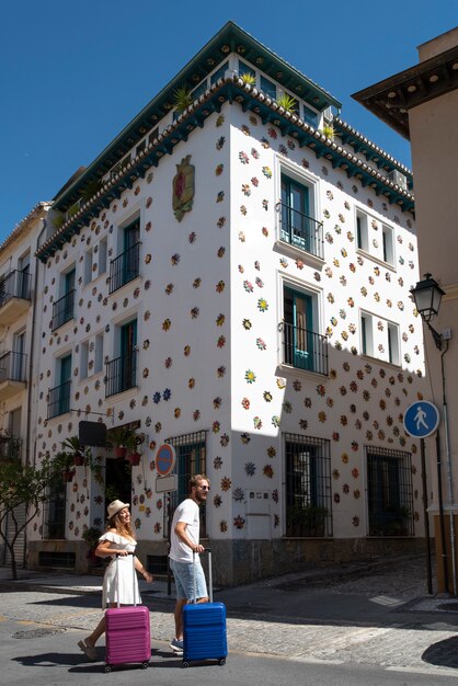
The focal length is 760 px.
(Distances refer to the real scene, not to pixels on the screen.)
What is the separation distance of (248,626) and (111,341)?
431 inches

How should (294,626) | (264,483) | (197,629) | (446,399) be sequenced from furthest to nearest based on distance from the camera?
(264,483) → (446,399) → (294,626) → (197,629)

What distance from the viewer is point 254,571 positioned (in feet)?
45.8

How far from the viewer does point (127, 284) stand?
18.6 meters

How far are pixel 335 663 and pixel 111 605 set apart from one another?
2.22 metres

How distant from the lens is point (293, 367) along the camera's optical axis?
1570 centimetres

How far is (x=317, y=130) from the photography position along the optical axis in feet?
58.5

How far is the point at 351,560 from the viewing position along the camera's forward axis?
16.1 meters

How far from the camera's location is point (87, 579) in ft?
56.1

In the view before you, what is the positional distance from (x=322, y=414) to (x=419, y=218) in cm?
591

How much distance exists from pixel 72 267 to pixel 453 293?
14.3 m

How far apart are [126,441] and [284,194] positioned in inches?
260

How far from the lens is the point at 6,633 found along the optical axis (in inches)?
377

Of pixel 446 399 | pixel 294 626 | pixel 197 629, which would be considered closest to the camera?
pixel 197 629

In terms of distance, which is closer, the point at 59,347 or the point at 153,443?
the point at 153,443

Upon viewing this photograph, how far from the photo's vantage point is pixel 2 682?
20.9 feet

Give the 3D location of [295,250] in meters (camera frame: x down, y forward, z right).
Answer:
(-2.02, 16.59, 1.45)

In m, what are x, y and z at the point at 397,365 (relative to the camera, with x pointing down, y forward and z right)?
(0.58, 19.53, 4.32)

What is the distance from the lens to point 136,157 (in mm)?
19125

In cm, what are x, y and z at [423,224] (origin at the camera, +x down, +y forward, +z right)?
(-183, 1172, 300)

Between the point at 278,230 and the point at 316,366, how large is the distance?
3071 millimetres

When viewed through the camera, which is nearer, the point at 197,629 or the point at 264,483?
the point at 197,629

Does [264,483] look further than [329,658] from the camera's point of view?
Yes
